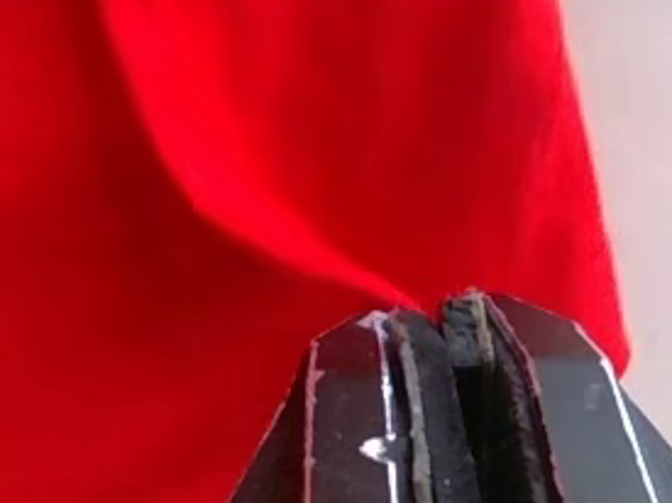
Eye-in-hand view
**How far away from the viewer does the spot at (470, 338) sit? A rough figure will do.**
About 8cm.

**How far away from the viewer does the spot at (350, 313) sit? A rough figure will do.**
About 11cm.

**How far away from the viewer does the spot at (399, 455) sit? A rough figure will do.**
About 7cm.

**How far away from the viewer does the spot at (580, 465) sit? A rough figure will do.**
About 7cm.

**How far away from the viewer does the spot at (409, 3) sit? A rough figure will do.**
About 11cm.

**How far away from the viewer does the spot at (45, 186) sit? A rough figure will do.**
About 10cm.

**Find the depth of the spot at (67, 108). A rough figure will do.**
About 10cm.

